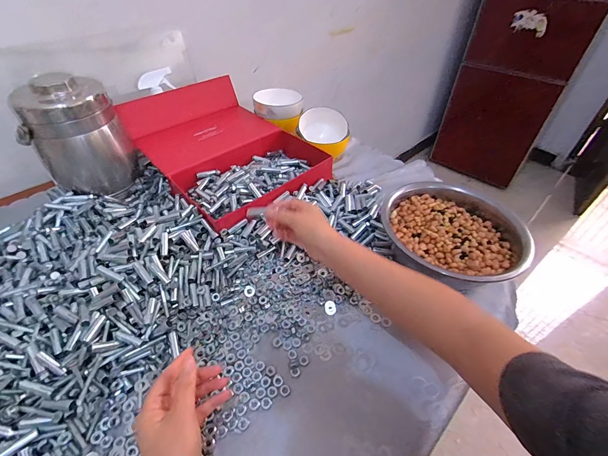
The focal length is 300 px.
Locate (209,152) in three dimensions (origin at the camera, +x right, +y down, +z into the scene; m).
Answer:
(-0.212, -0.169, 0.676)

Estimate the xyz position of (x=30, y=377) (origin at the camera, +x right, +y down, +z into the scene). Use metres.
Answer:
(-0.330, 0.180, 0.361)

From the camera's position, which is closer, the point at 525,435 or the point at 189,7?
the point at 525,435

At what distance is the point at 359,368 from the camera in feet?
1.344

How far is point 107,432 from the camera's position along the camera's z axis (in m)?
0.352

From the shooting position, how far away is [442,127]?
7.570 feet

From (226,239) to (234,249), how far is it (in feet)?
0.076

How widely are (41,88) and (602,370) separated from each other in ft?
7.187

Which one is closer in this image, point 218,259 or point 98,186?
point 218,259

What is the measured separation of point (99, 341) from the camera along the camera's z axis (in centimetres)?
39.2

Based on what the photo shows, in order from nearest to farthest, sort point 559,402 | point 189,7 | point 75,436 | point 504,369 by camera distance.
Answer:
point 559,402 < point 504,369 < point 75,436 < point 189,7

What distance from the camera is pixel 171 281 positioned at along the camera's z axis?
462 mm

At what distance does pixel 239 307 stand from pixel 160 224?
0.666 feet

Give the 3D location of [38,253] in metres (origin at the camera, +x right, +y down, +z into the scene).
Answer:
(-0.458, 0.043, 0.517)

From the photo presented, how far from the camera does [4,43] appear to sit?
655 mm

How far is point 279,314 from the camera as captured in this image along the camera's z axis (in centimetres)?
45.7

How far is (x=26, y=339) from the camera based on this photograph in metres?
0.392

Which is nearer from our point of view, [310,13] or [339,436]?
[339,436]

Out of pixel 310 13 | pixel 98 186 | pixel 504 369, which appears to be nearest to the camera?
pixel 504 369

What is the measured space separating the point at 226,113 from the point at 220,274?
0.486 metres

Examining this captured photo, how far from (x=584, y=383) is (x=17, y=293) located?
0.671 metres

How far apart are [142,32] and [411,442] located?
107.5 cm

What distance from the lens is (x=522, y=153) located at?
6.737 feet
